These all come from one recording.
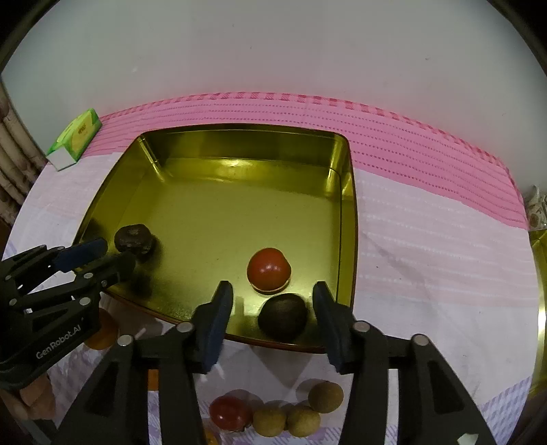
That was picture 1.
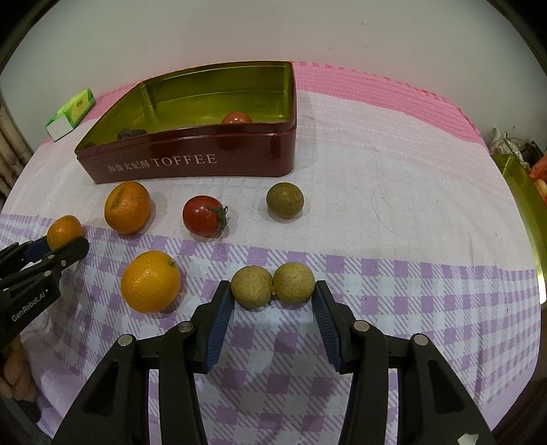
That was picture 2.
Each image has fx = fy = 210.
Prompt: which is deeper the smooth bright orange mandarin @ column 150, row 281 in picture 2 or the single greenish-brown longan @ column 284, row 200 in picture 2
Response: That would be the single greenish-brown longan.

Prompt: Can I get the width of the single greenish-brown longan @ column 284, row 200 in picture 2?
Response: Just about 2.6cm.

